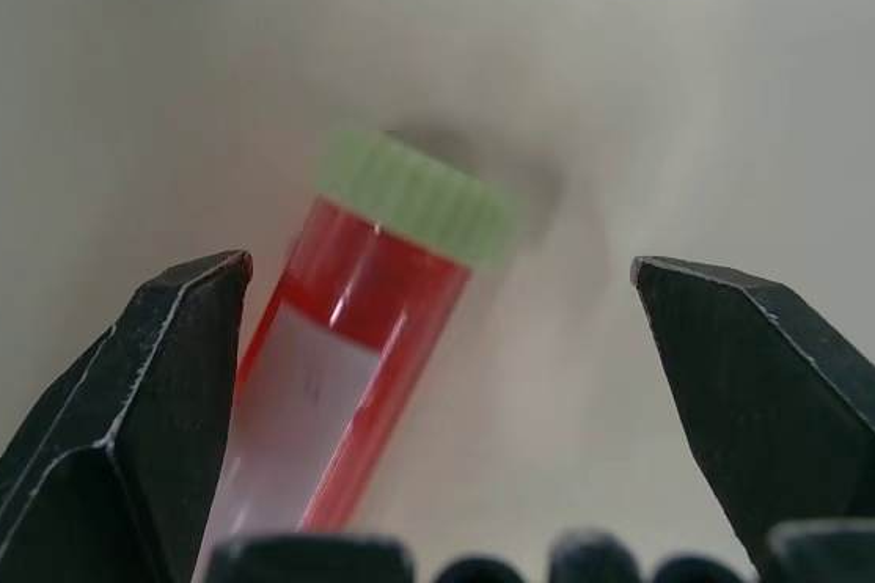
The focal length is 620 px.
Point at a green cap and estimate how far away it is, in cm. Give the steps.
Pixel: (374, 175)
Endpoints: (324, 152), (507, 240)
Size in pixels = √((507 - 324)² + (240 - 152)²) = 203 px
True size ≈ 3.6 cm
Distance = focal length · true size / size in pixels = 620 · 3.6 / 203 = 11.0 cm
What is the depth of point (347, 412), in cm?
9.9
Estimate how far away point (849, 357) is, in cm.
6.5
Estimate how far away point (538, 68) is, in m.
0.12
